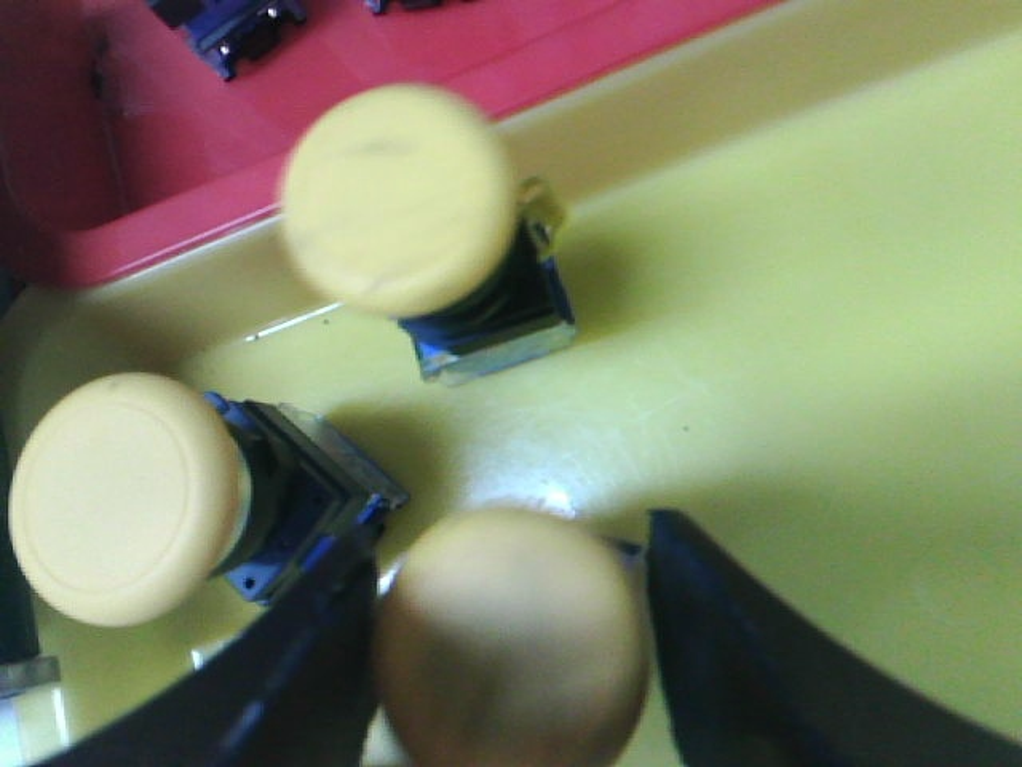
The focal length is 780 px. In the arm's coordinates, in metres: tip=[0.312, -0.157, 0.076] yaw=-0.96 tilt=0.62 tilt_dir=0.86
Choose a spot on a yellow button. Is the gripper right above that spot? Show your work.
Yellow button: pixel (511, 636)
Where the gripper would land: (526, 581)
Offset right in the image ≈ 0.002 m
Offset up in the image ≈ -0.006 m
Image right, in the arm's axes = (cos(yaw), sin(yaw)) = (cos(-0.96), sin(-0.96)) = (0.574, -0.819)
Image up, in the arm's axes = (-sin(yaw), cos(yaw)) = (0.819, 0.574)
Move = offset right * image right + offset up * image up = 0.002 * (0.574, -0.819) + (-0.006) * (0.819, 0.574) = (-0.004, -0.005) m
New position = tip + move = (0.312, -0.157) + (-0.004, -0.005) = (0.308, -0.162) m
Distance to move = sqrt((-0.004)^2 + (-0.005)^2) = 0.006 m
Lined up (within 0.02 m)? 0.006 < 0.02, so yes
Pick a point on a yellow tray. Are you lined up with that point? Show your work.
Yellow tray: pixel (831, 350)
Where the gripper would land: (526, 581)
Offset right in the image ≈ 0.059 m
Offset up in the image ≈ 0.046 m
Image right, in the arm's axes = (cos(yaw), sin(yaw)) = (cos(-0.96), sin(-0.96)) = (0.574, -0.819)
Image up, in the arm's axes = (-sin(yaw), cos(yaw)) = (0.819, 0.574)
Move = offset right * image right + offset up * image up = 0.059 * (0.574, -0.819) + 0.046 * (0.819, 0.574) = (0.072, -0.022) m
New position = tip + move = (0.312, -0.157) + (0.072, -0.022) = (0.384, -0.179) m
Distance to move = sqrt(0.072^2 + (-0.022)^2) = 0.075 m
Lined up (within 0.02 m)? 0.075 >= 0.02, so no
